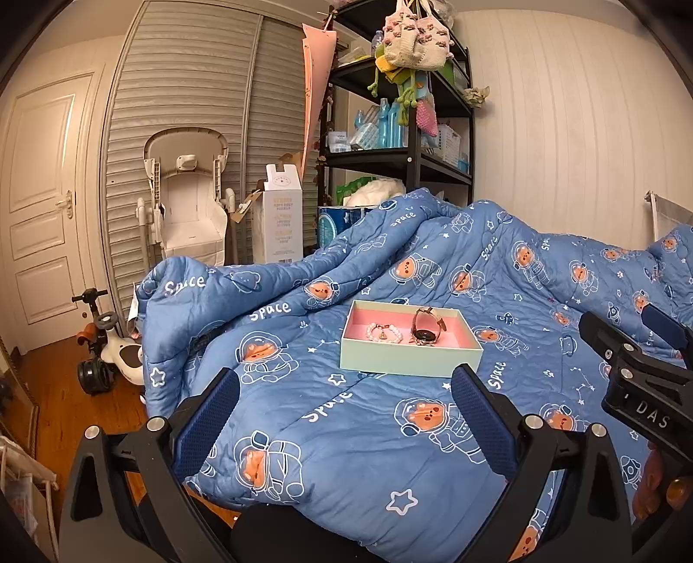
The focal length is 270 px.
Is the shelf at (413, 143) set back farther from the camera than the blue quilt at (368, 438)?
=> Yes
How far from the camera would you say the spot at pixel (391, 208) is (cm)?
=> 70.9 cm
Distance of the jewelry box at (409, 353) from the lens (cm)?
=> 34.1 cm
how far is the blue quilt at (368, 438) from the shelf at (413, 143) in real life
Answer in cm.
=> 90.7 cm
